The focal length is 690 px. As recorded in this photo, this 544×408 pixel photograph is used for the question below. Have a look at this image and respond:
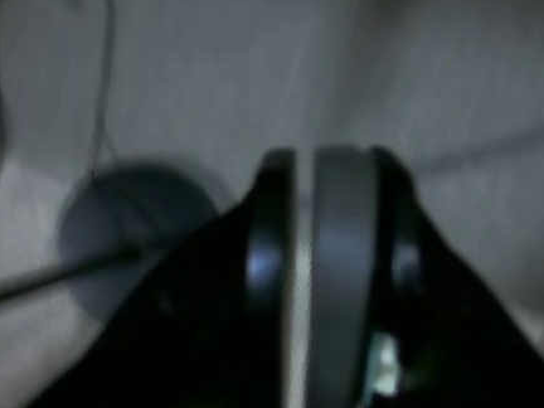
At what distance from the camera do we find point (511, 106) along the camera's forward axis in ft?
1.555

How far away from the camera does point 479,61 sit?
0.480m

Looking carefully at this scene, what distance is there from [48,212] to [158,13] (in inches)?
7.35

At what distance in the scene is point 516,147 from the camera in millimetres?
477

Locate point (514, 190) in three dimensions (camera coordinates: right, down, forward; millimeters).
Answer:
(174, -9, 479)

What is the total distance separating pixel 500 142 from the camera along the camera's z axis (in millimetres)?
477

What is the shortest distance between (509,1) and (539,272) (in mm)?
192

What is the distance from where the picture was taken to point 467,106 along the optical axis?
1.585ft

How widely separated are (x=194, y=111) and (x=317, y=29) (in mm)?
114

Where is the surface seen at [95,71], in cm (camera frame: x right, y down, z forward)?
(-13.9, -10.5, 56.8)

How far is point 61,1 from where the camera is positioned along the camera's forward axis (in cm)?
57.4

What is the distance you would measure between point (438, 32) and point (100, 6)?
26.7 centimetres

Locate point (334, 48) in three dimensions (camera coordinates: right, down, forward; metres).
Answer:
(0.047, -0.114, 0.510)

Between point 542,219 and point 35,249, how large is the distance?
409mm

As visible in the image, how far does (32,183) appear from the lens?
1.941 feet

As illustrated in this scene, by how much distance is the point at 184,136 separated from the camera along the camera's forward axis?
54.8 cm

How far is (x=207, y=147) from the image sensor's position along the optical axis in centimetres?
54.3

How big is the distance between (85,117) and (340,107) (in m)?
0.211
